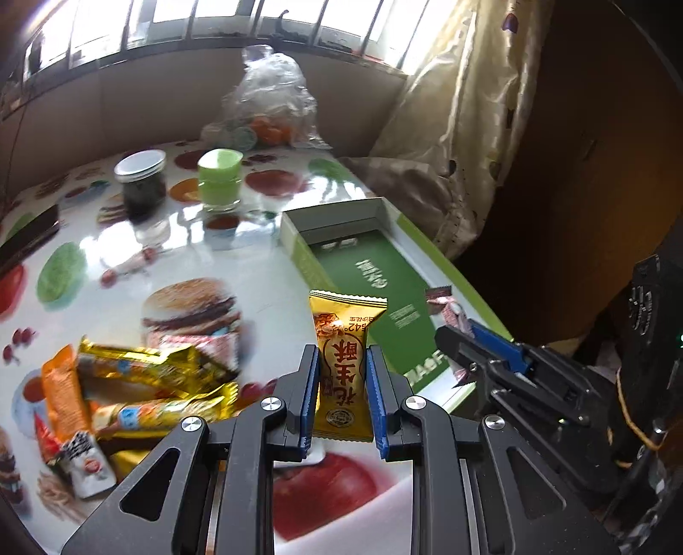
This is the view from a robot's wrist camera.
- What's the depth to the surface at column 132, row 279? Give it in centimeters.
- 20cm
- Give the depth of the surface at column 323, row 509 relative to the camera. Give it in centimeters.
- 13cm
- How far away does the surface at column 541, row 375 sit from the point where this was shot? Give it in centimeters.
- 13cm
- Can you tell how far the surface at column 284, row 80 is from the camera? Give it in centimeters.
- 33cm
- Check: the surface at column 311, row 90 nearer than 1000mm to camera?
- yes
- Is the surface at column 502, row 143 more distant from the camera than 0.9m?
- no
